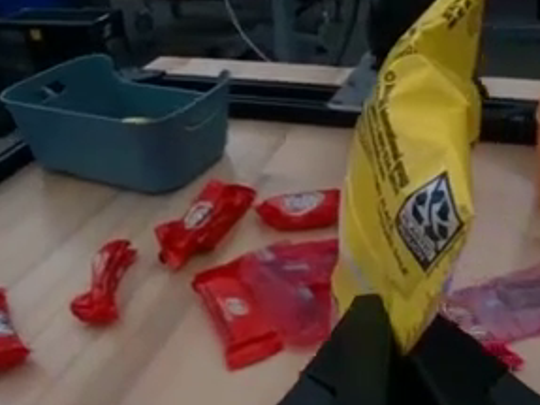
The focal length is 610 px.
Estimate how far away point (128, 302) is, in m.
0.437
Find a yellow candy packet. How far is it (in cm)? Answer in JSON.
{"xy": [405, 193], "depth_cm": 8.7}
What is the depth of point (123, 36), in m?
2.443
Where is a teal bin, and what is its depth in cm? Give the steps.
Location: (142, 145)
Edges: (3, 103), (225, 141)
Size in pixels = sqrt((225 - 3)^2 + (141 - 103)^2) = 225 px
Actual size: about 20.8 cm
Distance from the camera = focal length * actual size / size in pixels = 610 * 20.8 / 225 = 56.4 cm
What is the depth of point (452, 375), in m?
0.073
